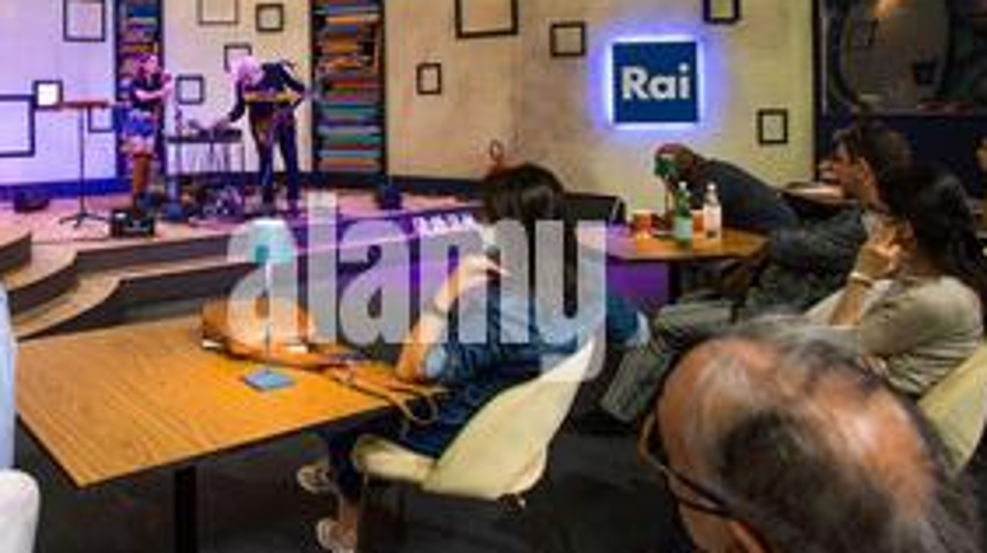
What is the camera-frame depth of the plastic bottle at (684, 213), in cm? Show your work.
Edges: (683, 182), (683, 243)
True span across the view ≈ 29.7 cm
Apparent span = 243 - 182 = 61 px
Focal length ≈ 990 px
Distance from the camera = focal length × true span / apparent span = 990 × 29.7 / 61 = 482.0 cm
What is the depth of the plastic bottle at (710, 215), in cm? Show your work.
Edges: (710, 184), (712, 241)
True span across the view ≈ 28.7 cm
Apparent span = √((712 - 710)² + (241 - 184)²) = 57 px
Distance from the camera = focal length × true span / apparent span = 990 × 28.7 / 57 = 498.5 cm
